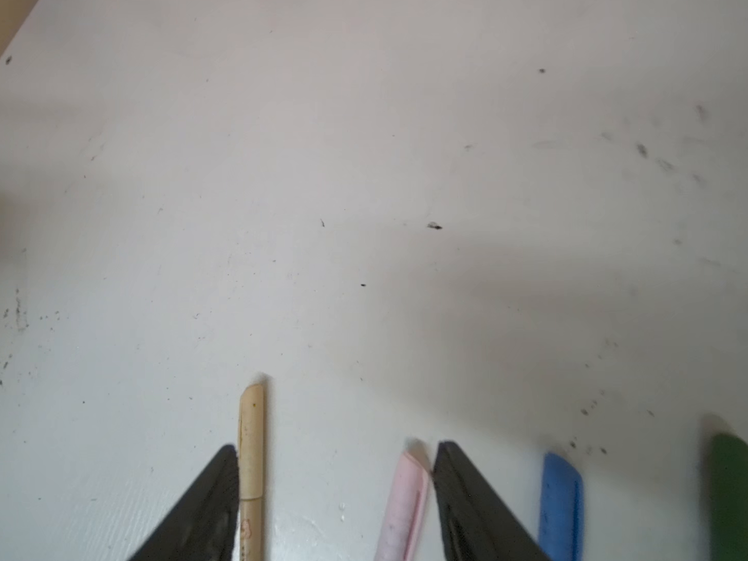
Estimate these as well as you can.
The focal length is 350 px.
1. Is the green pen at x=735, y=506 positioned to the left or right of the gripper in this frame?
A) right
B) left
A) right
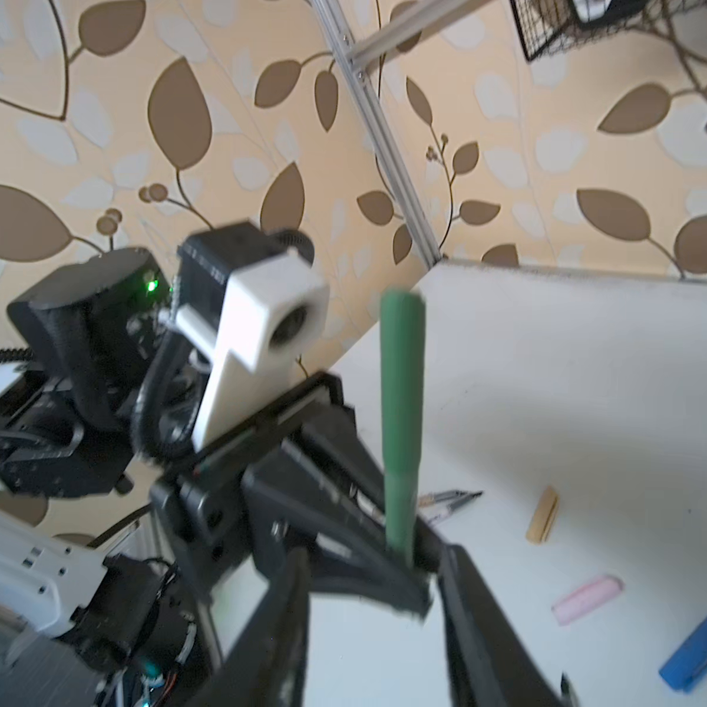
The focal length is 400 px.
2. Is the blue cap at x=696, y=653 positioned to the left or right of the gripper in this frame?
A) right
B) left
A) right
